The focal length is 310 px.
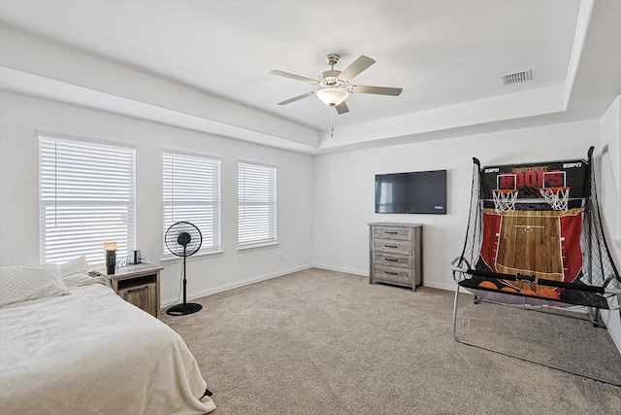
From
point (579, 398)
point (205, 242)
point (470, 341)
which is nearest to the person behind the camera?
point (579, 398)

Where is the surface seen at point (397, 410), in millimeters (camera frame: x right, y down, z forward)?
(551, 1287, 1947)

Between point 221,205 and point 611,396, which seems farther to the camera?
point 221,205

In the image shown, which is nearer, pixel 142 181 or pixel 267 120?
pixel 142 181

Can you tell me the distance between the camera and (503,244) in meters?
3.63

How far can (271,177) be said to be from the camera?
5.51m

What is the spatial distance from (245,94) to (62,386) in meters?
3.17

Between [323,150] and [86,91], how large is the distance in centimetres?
365

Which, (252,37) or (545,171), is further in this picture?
(545,171)

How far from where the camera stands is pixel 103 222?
3451 mm

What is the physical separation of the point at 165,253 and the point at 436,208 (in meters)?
3.95

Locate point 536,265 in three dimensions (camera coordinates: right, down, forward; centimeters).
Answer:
(249, 64, 338)

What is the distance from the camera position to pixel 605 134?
3.30 metres

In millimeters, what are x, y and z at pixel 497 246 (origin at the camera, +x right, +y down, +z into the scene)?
(2227, 463, 3658)

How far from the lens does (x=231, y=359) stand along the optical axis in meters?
2.59

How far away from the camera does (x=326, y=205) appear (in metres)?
6.13

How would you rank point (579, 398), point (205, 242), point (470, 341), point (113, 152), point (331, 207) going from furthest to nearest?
point (331, 207) > point (205, 242) > point (113, 152) > point (470, 341) > point (579, 398)

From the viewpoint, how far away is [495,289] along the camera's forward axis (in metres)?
2.85

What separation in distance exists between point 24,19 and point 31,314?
82.4 inches

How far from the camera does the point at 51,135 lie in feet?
10.0

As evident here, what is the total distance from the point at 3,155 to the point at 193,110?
1.75m

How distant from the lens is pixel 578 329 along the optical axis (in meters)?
3.12

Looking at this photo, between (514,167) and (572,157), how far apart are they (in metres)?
0.60
